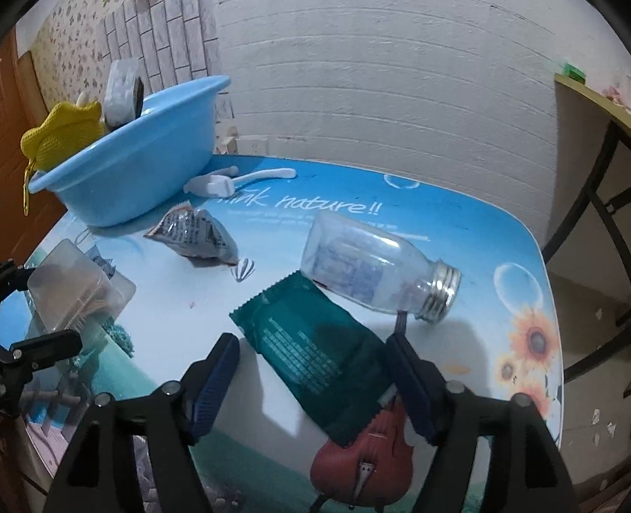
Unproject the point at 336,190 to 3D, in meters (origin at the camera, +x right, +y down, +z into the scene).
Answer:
(0.018, -0.056, 0.212)

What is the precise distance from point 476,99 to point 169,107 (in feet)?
2.083

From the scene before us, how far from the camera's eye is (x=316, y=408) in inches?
3.89

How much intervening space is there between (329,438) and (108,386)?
5.11 inches

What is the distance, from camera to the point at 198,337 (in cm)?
12.5

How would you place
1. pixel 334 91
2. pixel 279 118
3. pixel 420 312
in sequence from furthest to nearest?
1. pixel 279 118
2. pixel 334 91
3. pixel 420 312

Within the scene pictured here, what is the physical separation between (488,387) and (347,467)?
8.3 cm

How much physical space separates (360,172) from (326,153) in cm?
52.6

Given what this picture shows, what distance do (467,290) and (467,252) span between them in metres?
0.036

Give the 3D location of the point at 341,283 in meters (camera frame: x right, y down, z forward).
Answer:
(0.013, 0.014, 0.130)

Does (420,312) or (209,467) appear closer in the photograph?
(209,467)

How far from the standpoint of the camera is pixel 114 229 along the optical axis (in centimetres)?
19.6

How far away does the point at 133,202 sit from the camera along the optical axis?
179mm

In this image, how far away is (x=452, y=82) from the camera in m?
0.433

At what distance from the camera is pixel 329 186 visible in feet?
0.709

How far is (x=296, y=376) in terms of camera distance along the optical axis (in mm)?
106

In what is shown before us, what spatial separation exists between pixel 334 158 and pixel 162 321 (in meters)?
0.684

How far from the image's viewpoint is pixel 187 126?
17.7 cm

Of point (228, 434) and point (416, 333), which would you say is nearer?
point (228, 434)

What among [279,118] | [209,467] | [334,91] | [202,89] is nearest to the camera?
[209,467]

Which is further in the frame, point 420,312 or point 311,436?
point 420,312

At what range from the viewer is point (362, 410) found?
0.318 feet

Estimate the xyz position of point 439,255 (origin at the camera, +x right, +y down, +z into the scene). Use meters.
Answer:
(0.085, -0.001, 0.161)
